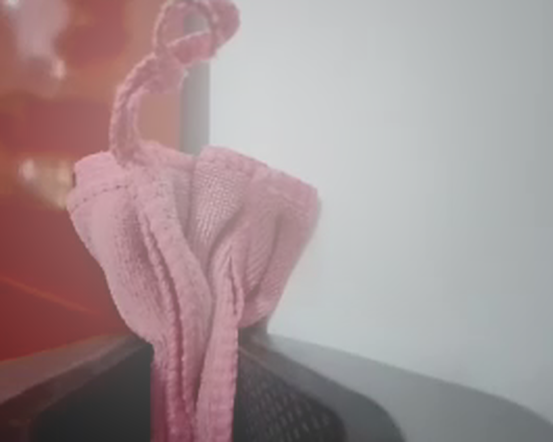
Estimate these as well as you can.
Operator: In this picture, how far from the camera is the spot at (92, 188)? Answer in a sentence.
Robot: I'd say 9.2 cm.
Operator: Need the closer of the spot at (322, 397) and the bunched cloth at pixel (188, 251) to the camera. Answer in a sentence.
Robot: I'd say the spot at (322, 397).
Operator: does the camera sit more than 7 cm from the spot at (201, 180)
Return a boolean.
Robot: true
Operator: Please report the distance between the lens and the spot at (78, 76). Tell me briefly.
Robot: Maybe 9.1 cm.
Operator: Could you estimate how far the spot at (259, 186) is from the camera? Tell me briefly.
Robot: About 10.3 cm.
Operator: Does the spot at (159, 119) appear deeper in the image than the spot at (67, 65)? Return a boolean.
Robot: true
